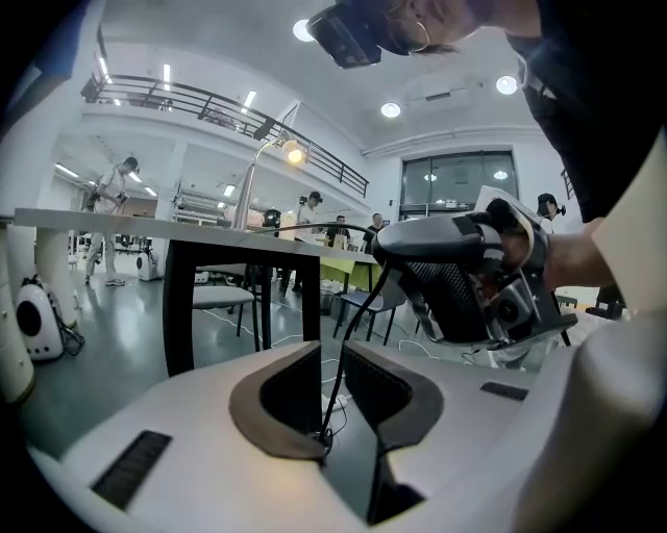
measured depth of the lit lamp located at <294, 154> (m): 0.51
farther target (the spot at <282, 197>, the spot at <334, 378>): spot at <282, 197>
the spot at <262, 174> camera distance (m): 3.11
shallower of the spot at <429, 140> and the spot at <361, 278>: spot at <361, 278>
